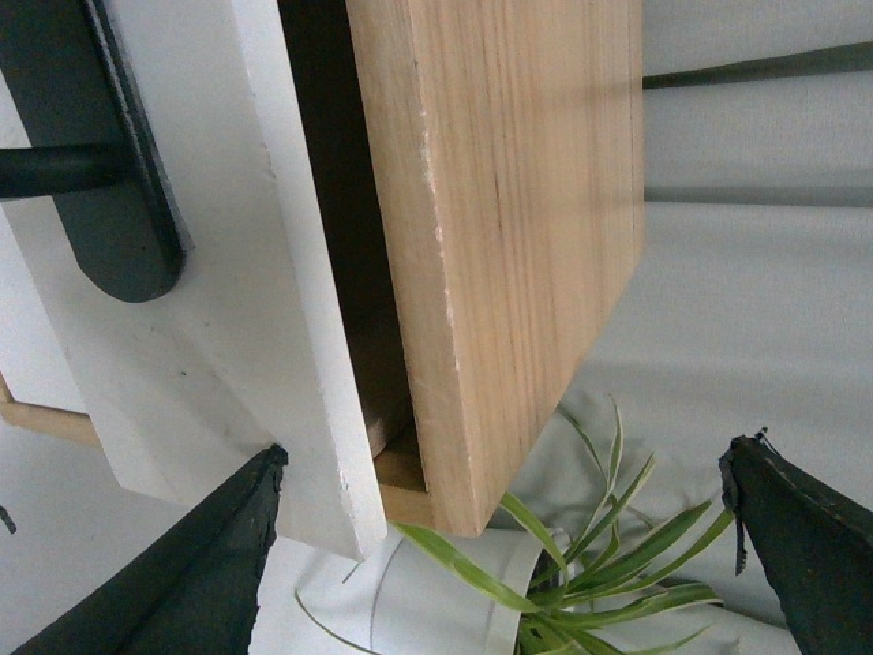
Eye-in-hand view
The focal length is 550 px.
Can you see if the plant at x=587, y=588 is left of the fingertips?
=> no
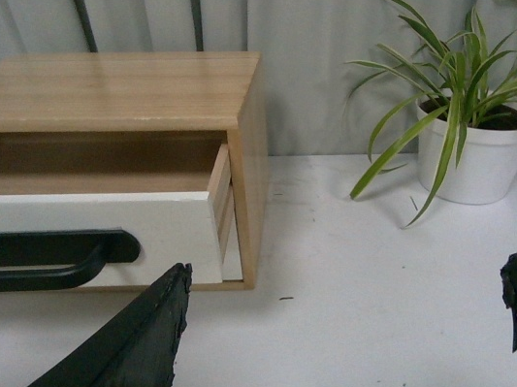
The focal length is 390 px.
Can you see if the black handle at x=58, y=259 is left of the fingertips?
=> yes
